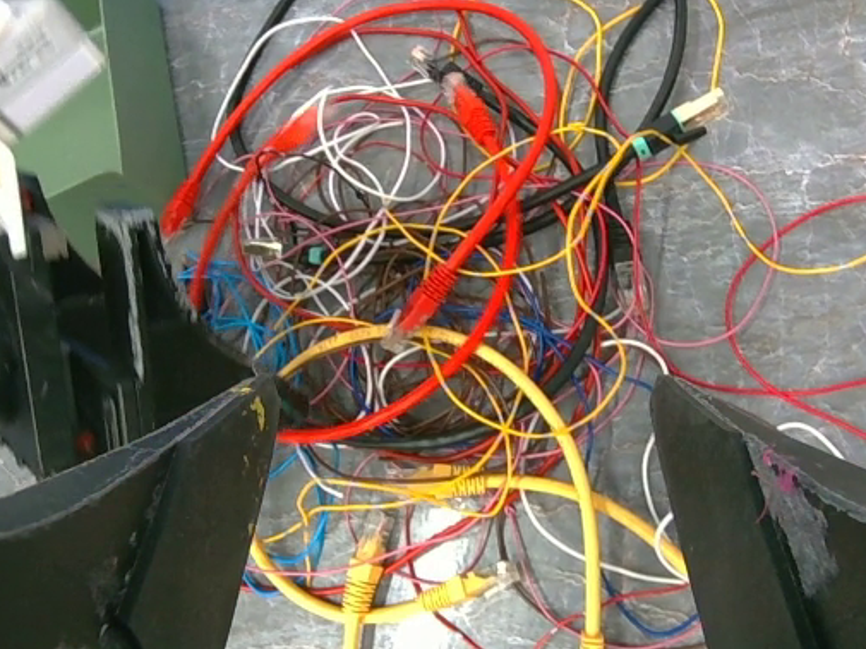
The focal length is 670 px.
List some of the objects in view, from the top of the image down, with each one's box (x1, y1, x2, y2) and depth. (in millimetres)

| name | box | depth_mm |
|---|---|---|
| thin yellow wire | [430, 144, 629, 438] | 304 |
| thin yellow wire | [262, 340, 513, 544] | 322 |

